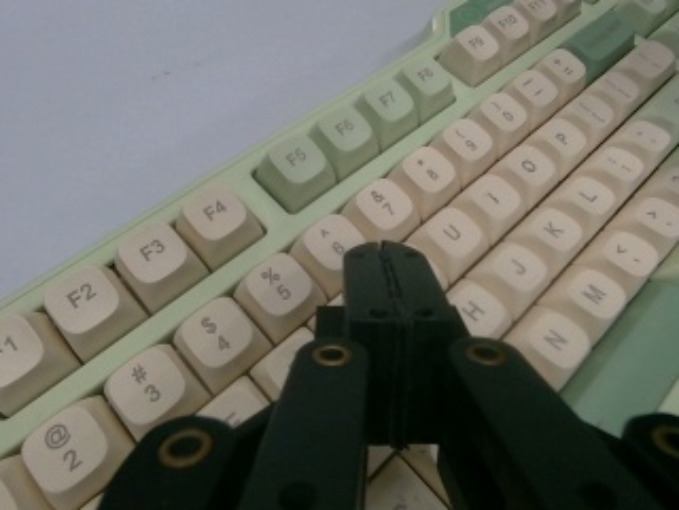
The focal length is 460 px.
the depth at the spot at pixel (209, 355) in cm? -> Approx. 10.5 centimeters
I'm trying to tell which is farther from the camera, the spot at pixel (516, 62) or the spot at pixel (28, 83). -> The spot at pixel (28, 83)
which of the spot at pixel (88, 353) and the spot at pixel (648, 228) does the camera see from farther away -> The spot at pixel (648, 228)
Who's closer to the camera, the spot at pixel (73, 228) or the spot at pixel (268, 360)? -> The spot at pixel (268, 360)
How much is the distance from the spot at pixel (88, 353) to the spot at pixel (28, 83) in cm? -> Approx. 15.8 centimeters
What distance separates the spot at pixel (73, 228) from the spot at pixel (268, 360) in cm? -> Approx. 10.1 centimeters
